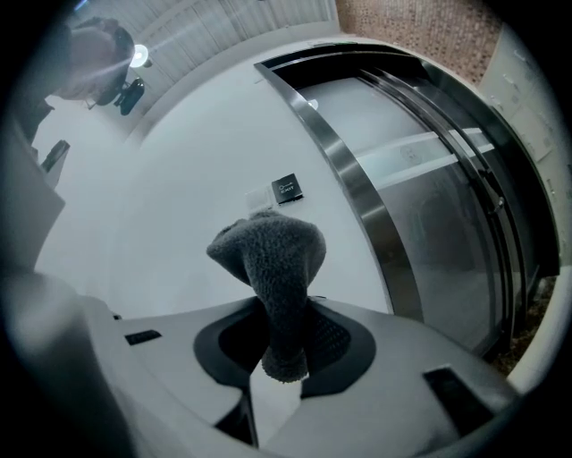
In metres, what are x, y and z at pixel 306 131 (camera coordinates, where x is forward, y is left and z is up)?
(0.510, -0.086, 0.399)

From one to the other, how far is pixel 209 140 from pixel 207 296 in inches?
33.13

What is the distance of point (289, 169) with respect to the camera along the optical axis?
1.459 feet

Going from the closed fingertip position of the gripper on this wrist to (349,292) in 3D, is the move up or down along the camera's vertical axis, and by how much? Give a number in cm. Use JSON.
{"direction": "down", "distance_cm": 10.4}

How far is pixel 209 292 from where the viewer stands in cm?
34.4

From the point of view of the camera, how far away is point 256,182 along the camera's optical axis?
456 mm

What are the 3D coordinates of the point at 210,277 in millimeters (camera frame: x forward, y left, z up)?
(362, 229, -160)

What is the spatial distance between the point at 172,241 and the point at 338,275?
622mm

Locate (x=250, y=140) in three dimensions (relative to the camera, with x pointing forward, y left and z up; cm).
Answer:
(57.2, 16.9, 40.0)

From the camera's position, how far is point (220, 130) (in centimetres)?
70.9

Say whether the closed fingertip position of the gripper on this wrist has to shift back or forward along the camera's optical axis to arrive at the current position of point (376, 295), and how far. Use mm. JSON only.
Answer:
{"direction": "forward", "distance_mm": 156}

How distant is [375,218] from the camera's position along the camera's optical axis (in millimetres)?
306

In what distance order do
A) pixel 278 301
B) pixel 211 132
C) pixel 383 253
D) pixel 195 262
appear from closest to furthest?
1. pixel 278 301
2. pixel 383 253
3. pixel 195 262
4. pixel 211 132

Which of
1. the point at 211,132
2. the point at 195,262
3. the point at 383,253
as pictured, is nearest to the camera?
the point at 383,253

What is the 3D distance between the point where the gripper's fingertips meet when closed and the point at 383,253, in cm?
30.1

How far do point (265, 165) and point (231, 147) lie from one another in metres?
0.276

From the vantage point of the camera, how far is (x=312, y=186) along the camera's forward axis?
1.306ft

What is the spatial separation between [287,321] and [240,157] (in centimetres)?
61.0

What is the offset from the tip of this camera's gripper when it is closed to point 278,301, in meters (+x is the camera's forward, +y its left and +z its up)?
(-0.026, -0.002, 0.003)

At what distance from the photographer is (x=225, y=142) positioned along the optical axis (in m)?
0.624

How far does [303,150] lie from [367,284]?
479 mm

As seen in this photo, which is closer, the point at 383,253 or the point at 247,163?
the point at 383,253

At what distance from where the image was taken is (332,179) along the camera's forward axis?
15.49 inches

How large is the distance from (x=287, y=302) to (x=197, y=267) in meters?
0.428

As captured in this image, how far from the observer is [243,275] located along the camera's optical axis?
9.1cm

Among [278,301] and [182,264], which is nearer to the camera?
[278,301]

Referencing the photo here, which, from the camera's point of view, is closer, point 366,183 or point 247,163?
point 366,183
